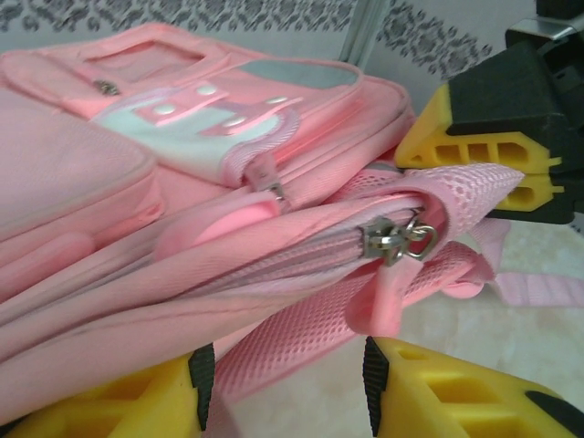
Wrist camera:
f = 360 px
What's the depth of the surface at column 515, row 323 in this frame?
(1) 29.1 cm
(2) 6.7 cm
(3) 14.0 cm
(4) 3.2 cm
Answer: 1
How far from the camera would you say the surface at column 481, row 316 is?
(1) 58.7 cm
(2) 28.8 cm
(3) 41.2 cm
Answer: 2
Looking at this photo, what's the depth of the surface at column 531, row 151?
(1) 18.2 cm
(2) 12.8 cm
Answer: 2
